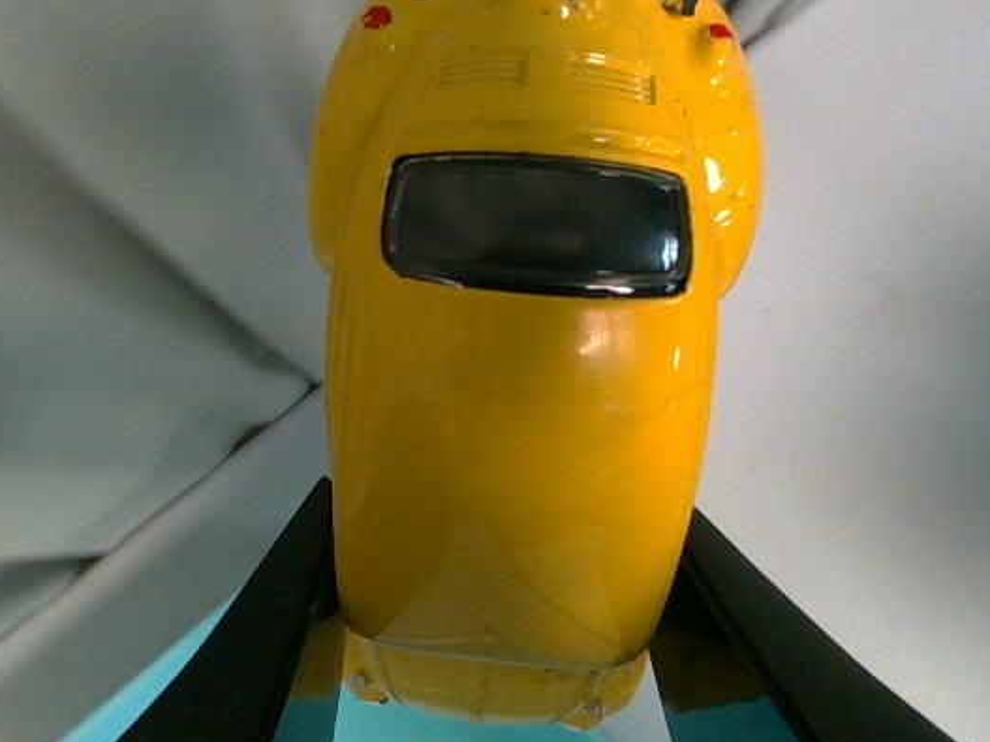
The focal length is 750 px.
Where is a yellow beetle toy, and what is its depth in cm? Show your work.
Pixel: (536, 170)
Edge pixels: (329, 325), (716, 325)
Size in the image = 716 - 329 = 387 px
True size ~ 3.6 cm
Distance = focal length * true size / size in the image = 750 * 3.6 / 387 = 7.0 cm
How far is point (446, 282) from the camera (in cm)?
6.6
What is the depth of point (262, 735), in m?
0.06
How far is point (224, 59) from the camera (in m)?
0.15
